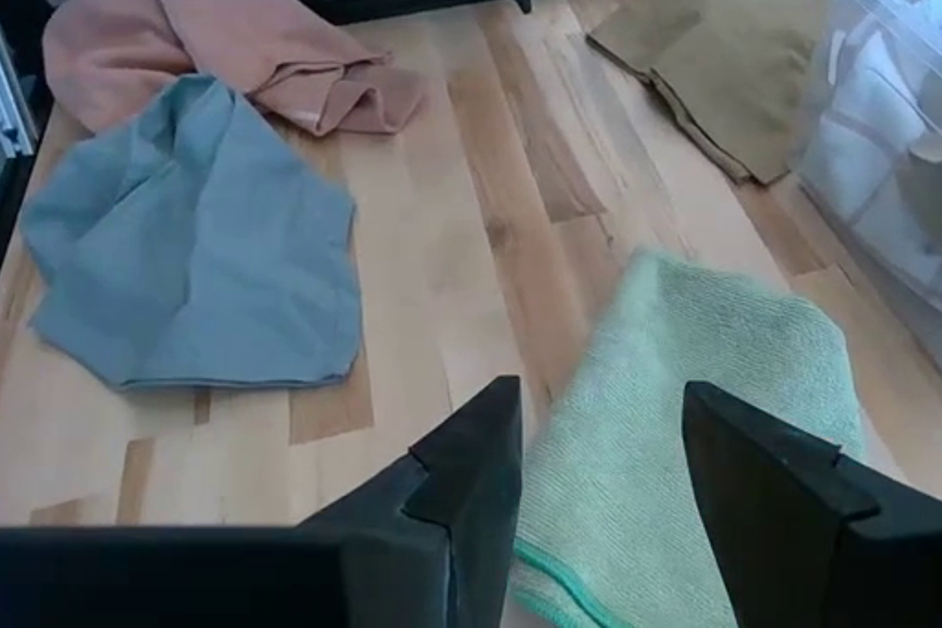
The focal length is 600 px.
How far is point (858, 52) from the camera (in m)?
0.348
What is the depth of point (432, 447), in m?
0.076
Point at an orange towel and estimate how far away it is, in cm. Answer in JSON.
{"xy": [158, 22], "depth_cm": 46.0}
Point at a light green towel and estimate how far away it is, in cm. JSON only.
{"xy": [616, 564], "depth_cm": 24.2}
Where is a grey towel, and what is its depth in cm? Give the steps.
Pixel: (186, 223)
Endpoints: (22, 232), (347, 229)
Apparent size = sqrt((347 - 22)**2 + (232 - 229)**2) = 325 px
Physical size ~ 20.3 cm
Depth = focal length * physical size / apparent size = 600 * 20.3 / 325 = 37.5 cm
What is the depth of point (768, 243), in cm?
39.8
